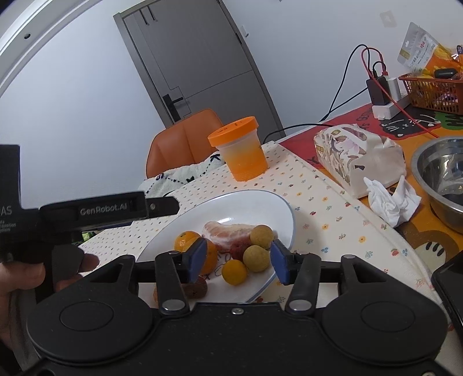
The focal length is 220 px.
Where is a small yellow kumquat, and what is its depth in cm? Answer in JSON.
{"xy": [234, 272], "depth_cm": 19.4}
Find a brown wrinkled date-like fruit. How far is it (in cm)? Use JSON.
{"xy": [198, 289], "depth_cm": 19.6}
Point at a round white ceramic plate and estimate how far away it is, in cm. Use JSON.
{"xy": [278, 202], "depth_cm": 24.0}
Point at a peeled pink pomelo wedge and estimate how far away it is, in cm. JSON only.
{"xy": [223, 234], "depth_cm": 25.0}
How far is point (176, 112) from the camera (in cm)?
159.7
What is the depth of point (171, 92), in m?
1.532
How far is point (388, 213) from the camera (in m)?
0.167
